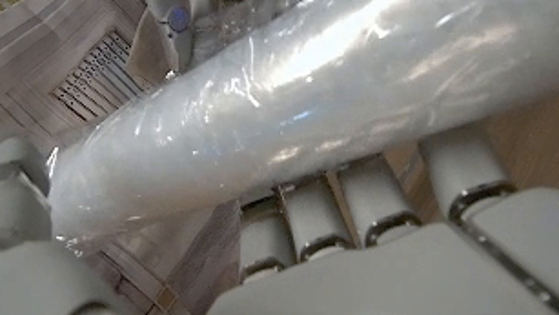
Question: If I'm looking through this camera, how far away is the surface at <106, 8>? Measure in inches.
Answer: 25.0

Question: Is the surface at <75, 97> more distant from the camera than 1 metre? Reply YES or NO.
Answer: NO

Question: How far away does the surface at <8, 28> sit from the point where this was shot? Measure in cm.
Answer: 56.1

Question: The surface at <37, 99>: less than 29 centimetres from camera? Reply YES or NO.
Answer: NO

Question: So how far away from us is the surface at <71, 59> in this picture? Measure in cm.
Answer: 59.8

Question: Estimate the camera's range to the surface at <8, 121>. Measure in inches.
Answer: 21.2

